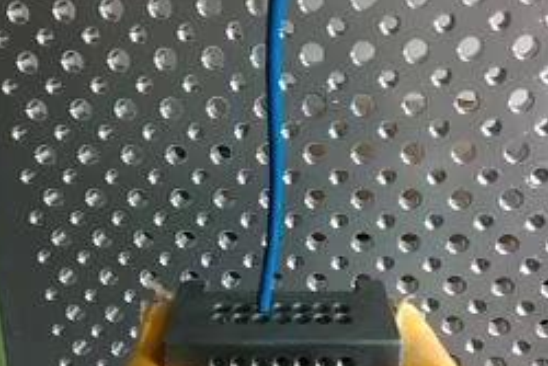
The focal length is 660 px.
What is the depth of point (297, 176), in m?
0.283
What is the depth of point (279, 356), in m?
0.114
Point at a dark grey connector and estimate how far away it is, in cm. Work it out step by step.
Pixel: (281, 323)
Opposite edges: (165, 338), (400, 338)
Size in pixels = 400 - 165 = 235 px
Actual size: about 4.1 cm
Depth = focal length * actual size / size in pixels = 660 * 4.1 / 235 = 11.5 cm
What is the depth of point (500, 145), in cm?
26.4
